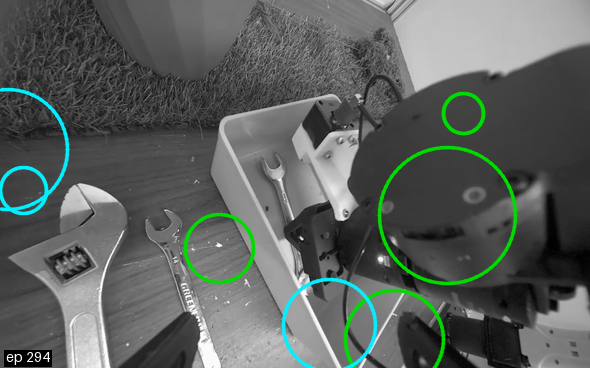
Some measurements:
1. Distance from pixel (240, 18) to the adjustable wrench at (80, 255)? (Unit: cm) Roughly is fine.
around 22 centimetres
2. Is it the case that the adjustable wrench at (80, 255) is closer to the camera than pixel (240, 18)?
yes
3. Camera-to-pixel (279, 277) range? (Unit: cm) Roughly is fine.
around 19 centimetres
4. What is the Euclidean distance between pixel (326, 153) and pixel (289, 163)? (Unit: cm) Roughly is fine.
around 13 centimetres
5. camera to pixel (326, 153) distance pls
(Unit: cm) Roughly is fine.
around 17 centimetres
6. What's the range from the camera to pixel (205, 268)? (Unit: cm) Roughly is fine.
around 21 centimetres
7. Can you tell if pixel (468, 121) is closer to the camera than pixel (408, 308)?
yes
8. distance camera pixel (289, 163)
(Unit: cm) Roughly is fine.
around 29 centimetres
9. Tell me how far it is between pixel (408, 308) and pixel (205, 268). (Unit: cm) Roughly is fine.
around 37 centimetres
